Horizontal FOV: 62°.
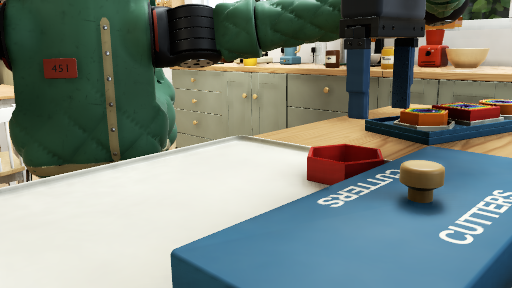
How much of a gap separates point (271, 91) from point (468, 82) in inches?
47.51

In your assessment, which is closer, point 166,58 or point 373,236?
point 373,236

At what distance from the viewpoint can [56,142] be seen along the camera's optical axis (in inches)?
34.79

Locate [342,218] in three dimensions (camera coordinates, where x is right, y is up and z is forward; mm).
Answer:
(52, -45, 257)

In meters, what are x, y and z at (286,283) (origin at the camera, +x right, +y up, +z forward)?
(0.013, -0.061, 0.187)

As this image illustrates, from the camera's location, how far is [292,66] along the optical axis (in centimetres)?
277.6

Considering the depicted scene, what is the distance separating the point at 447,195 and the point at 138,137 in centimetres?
75.1

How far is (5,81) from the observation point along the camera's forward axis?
6697mm

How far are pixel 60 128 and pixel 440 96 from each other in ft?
5.588

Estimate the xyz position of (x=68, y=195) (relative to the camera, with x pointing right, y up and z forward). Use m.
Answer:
(-0.180, -0.050, 0.410)

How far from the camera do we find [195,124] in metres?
3.357

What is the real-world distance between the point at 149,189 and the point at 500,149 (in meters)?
0.471

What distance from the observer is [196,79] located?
10.789 ft

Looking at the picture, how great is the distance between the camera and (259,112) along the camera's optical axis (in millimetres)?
2865

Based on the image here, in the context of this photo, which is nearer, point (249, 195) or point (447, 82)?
point (249, 195)

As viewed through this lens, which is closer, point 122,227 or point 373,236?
point 373,236

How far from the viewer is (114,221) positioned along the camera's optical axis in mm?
345

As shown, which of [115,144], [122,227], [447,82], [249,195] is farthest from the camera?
[447,82]

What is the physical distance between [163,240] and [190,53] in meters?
0.692

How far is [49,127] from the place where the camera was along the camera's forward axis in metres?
0.880

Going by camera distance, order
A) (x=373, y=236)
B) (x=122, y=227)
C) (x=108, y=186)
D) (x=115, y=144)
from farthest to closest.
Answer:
(x=115, y=144)
(x=108, y=186)
(x=122, y=227)
(x=373, y=236)

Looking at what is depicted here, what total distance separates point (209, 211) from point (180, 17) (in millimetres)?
684

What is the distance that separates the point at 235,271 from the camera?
198 mm
